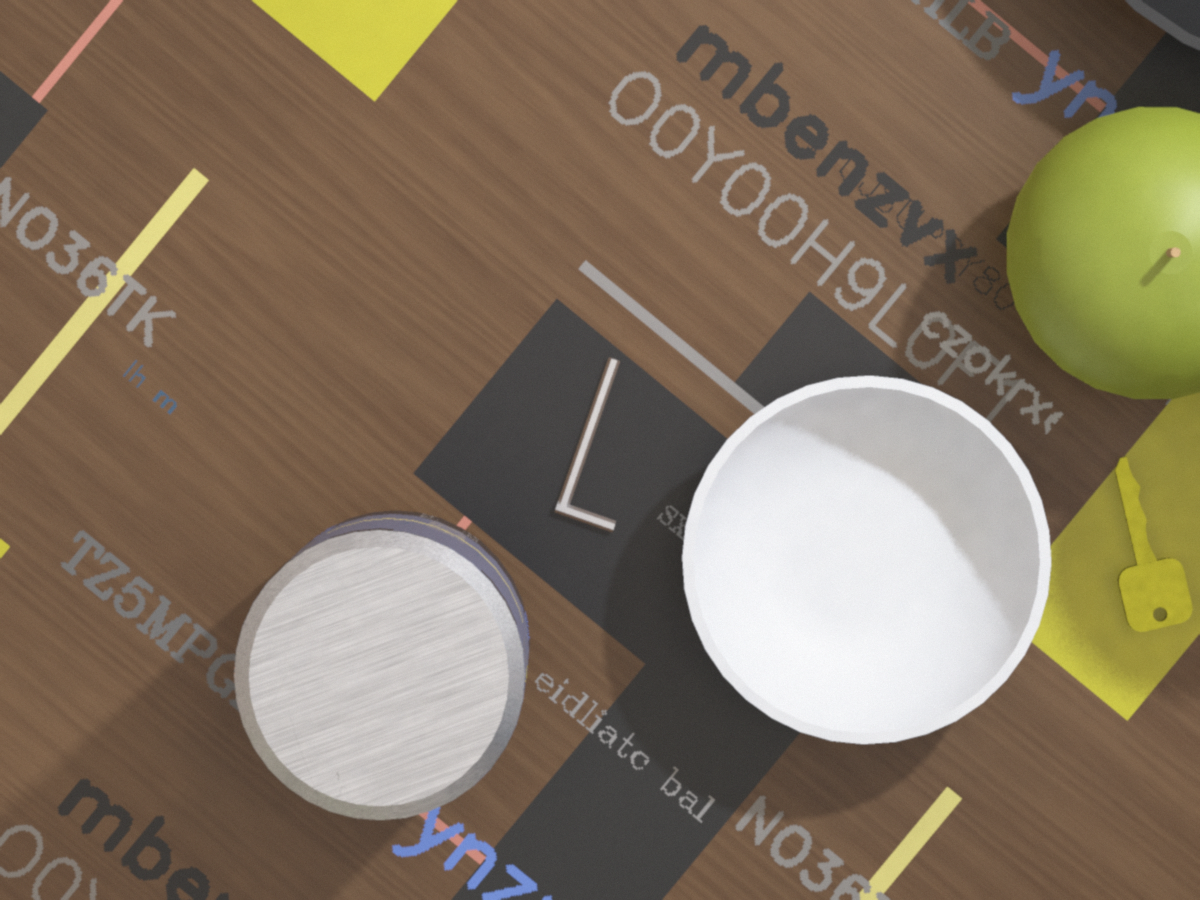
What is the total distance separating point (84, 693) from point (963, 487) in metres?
0.250

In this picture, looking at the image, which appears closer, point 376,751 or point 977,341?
point 376,751

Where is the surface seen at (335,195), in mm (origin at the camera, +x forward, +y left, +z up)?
(1270, 73, 70)

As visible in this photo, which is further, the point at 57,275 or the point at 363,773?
the point at 57,275

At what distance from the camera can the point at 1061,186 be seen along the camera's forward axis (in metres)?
1.212

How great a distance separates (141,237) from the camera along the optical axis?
4.168 ft

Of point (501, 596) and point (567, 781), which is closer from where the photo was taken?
point (501, 596)

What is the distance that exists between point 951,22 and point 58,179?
0.251 metres

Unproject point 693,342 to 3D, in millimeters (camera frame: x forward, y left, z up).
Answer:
(1272, -26, 30)

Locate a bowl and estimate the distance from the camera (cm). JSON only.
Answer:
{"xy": [866, 559], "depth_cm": 127.0}

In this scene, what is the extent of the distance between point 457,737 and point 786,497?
14.9 cm

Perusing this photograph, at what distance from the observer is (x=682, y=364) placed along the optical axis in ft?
4.174

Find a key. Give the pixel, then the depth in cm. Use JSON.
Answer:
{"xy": [1148, 572], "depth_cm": 127.2}

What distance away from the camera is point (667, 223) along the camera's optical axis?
127.1 centimetres

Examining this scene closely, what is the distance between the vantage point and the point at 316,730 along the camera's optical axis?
1165 millimetres

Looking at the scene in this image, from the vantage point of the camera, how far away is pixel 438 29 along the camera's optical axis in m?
1.269

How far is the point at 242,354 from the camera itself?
127.2 cm

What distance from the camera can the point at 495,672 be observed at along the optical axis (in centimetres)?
116.5

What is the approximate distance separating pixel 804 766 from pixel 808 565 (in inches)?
2.22
